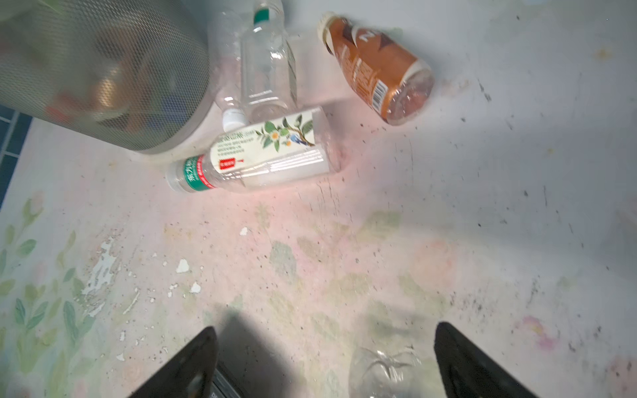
1. Estimate the distance from the camera to the point at (170, 319).
Options: 20.0 cm | 13.6 cm | 29.3 cm
29.3 cm
2. How far off is the point at (543, 235) from whoever took this picture?
Options: 10.0 cm | 41.6 cm | 20.4 cm
20.4 cm
3. How far away from the viewer does the point at (472, 146) sit?
Options: 23.4 cm | 39.2 cm
23.4 cm
4. How far does the camera sit from the point at (380, 378)?
Options: 12.5 cm | 21.8 cm
21.8 cm
5. Depth difference? the point at (124, 231) vs. the point at (436, 346).
Options: 16.5 cm | 25.0 cm | 38.0 cm
25.0 cm
6. Along the viewing direction, how far away is the point at (123, 339)?
Options: 21.4 cm | 30.8 cm
30.8 cm
